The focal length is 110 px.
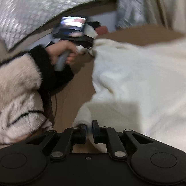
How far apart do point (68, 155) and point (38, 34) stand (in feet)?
3.834

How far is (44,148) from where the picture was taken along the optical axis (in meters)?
0.060

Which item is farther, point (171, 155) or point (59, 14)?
point (59, 14)

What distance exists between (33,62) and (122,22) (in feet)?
3.413

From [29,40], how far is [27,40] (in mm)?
24

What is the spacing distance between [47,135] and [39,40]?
1.137 metres

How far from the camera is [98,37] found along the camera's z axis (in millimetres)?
660

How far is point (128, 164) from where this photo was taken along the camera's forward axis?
0.153ft

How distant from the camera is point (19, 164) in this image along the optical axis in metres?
0.037

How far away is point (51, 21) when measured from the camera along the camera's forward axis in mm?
824

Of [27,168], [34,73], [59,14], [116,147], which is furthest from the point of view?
[59,14]

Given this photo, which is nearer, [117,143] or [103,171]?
[103,171]

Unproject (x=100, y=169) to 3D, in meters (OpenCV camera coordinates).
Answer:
(0.004, 0.038, 0.044)

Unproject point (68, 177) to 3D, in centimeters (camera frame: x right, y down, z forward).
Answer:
(-1.1, 3.9, 3.7)

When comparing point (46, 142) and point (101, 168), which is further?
point (46, 142)

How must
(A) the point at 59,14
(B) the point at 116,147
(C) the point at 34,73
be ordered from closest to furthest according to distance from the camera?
(B) the point at 116,147
(C) the point at 34,73
(A) the point at 59,14

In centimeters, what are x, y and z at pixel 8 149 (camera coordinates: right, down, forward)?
(-5.7, 3.7, 4.6)

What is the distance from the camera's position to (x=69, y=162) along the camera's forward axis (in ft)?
0.157

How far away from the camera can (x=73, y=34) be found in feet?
0.906

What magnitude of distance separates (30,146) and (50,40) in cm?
113.3

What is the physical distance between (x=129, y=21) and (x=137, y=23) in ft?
0.314

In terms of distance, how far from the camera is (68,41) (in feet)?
0.935

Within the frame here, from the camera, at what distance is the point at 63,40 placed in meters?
0.287
